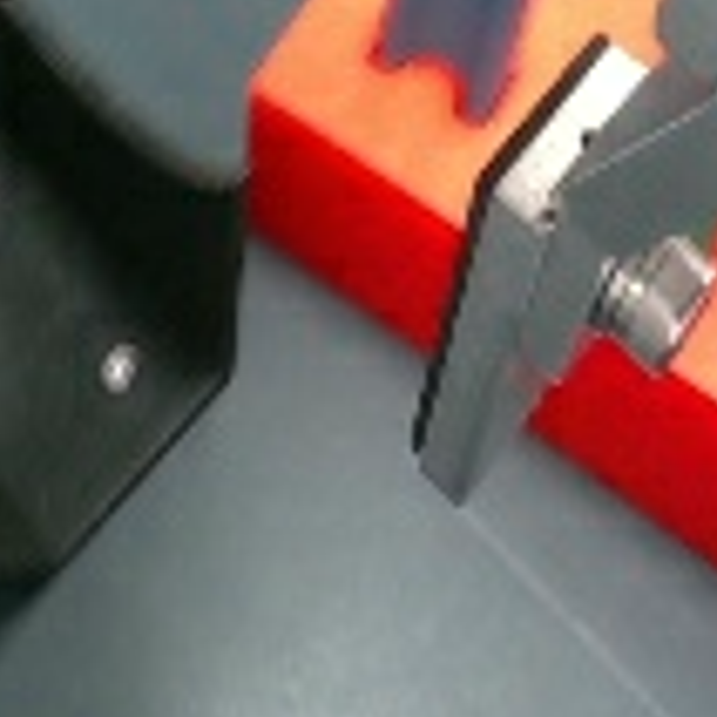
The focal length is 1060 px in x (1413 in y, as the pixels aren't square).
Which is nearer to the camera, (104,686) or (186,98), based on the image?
(104,686)

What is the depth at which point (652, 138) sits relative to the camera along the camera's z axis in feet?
0.343

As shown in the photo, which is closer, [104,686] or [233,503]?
[104,686]

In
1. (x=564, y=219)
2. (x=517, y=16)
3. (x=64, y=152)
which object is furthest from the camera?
(x=64, y=152)

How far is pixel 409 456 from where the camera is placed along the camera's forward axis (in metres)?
0.343

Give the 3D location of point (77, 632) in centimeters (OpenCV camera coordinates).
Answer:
(-8.1, 6.0, 29.8)

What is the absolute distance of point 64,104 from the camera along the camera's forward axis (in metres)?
0.325

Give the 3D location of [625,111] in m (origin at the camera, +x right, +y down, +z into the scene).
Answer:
(0.026, -0.018, 0.110)

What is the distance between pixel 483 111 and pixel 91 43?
0.159 m

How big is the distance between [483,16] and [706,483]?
12.1 centimetres

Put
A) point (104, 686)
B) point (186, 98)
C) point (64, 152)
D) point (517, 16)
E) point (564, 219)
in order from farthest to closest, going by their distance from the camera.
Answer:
point (186, 98)
point (64, 152)
point (517, 16)
point (104, 686)
point (564, 219)

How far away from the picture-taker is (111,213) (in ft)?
1.106

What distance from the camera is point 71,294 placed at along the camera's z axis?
1.118 feet

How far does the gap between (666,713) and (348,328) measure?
0.426 feet

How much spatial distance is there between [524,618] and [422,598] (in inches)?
1.18

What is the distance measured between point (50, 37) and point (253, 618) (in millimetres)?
149

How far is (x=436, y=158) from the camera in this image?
333 mm

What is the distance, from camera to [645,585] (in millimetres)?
337

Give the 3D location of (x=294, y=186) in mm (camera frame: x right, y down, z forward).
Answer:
(-22, -42, 349)

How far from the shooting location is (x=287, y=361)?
35.2cm

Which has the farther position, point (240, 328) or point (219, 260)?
point (240, 328)

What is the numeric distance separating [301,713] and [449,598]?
5.3 centimetres

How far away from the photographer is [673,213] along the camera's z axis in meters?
0.108
